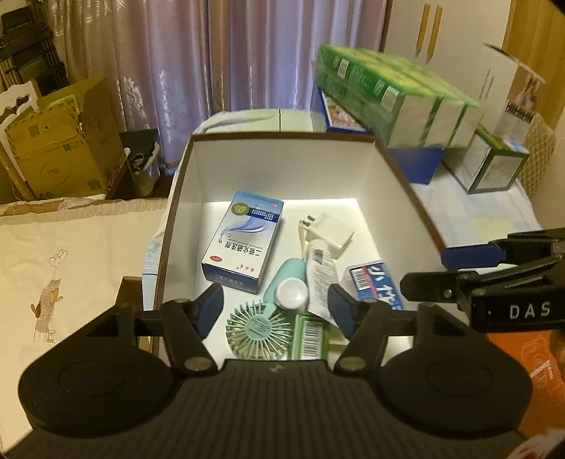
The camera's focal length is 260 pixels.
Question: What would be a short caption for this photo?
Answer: A black robot gripper hovers over an open white bin holding small boxes and household items.

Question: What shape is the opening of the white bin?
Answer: Roughly rectangular

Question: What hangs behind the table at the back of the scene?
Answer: Curtains

Question: I want to know how far the white charger seen at [332, 230] is from the camera. [centimetres] Leave out the unit.
Answer: 33

Question: is the teal fan seen at [260, 330] more distant from the lens than the blue pack seen at [374, 286]
True or false?
Answer: False.

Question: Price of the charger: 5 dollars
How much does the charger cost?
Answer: 5 dollars

